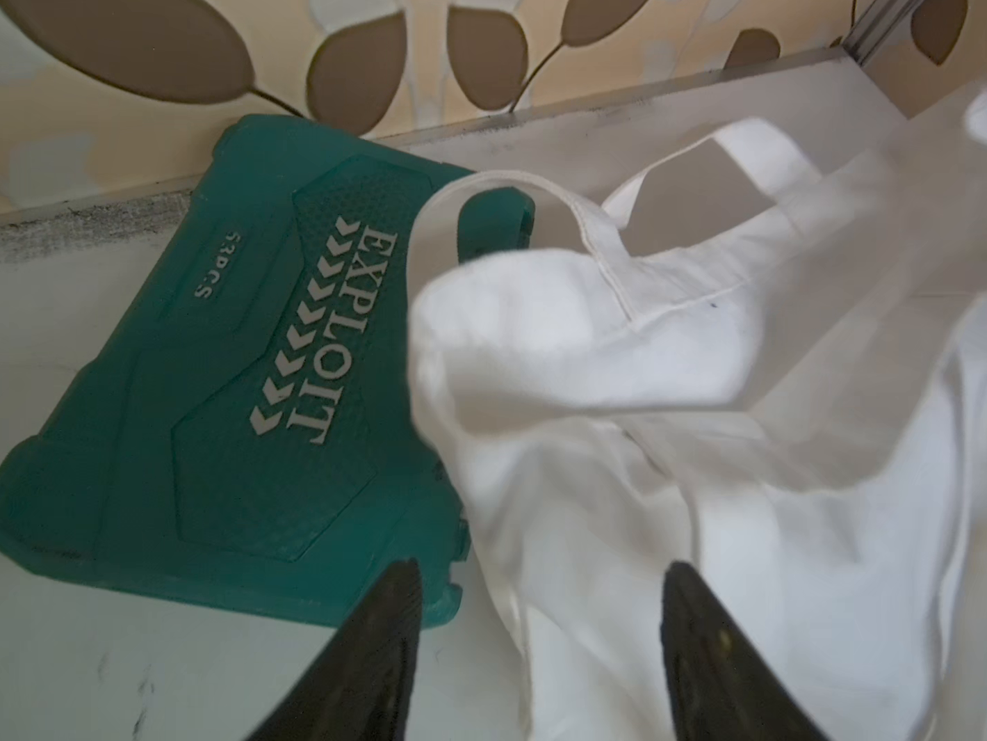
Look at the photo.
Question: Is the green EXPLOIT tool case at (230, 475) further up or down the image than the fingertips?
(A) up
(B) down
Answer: (A)

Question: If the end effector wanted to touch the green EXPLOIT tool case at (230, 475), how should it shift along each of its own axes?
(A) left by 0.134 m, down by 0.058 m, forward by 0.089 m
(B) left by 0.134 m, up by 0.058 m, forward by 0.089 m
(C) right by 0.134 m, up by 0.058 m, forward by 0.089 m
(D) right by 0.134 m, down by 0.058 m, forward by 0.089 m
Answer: (A)

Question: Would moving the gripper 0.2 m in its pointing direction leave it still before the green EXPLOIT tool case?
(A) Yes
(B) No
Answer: (B)

